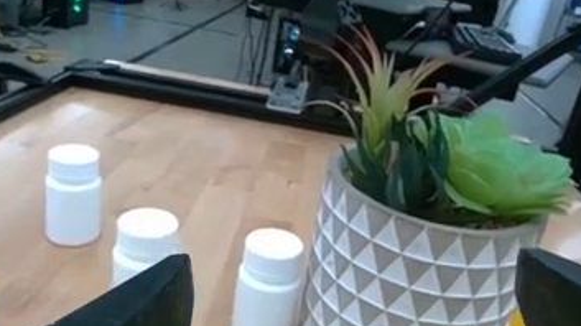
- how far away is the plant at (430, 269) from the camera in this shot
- 26.7 cm
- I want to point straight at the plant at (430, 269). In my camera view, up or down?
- down
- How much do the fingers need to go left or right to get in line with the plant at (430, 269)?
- right 5.4 cm
